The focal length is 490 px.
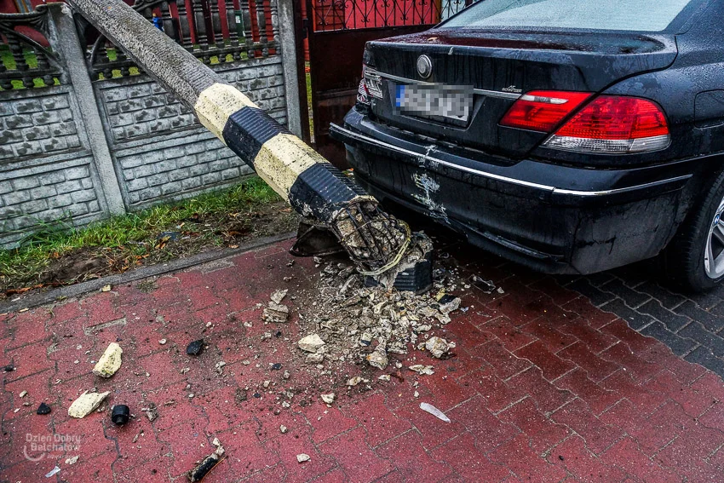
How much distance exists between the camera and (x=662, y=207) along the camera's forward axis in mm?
2459

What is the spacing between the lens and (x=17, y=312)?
3174mm

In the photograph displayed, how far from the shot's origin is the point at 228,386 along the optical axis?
2.52 metres

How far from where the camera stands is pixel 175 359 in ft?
8.91

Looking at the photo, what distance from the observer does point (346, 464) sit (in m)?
2.11

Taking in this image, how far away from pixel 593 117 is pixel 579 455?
58.1 inches

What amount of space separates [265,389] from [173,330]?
82 centimetres

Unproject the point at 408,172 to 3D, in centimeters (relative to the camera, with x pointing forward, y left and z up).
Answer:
(296, -28, 41)

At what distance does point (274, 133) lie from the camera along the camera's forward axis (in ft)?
9.84

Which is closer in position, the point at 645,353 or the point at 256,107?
the point at 645,353

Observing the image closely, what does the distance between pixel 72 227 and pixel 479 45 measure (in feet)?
11.6

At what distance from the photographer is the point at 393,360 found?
2652 millimetres

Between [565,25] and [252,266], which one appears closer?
[565,25]

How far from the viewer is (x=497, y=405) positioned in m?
2.37

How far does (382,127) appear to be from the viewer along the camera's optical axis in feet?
10.3

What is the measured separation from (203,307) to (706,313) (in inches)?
121

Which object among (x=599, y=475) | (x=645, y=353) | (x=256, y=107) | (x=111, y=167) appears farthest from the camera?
(x=111, y=167)

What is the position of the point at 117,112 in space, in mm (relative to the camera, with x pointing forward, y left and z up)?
(4094, 2025, 1067)

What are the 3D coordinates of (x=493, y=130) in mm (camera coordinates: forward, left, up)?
(2465, -658, 553)

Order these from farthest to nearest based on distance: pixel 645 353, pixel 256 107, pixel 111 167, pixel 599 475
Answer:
pixel 111 167 → pixel 256 107 → pixel 645 353 → pixel 599 475

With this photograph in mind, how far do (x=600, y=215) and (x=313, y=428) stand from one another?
65.4 inches

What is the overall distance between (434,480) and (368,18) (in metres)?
4.74

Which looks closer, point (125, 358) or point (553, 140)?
point (553, 140)
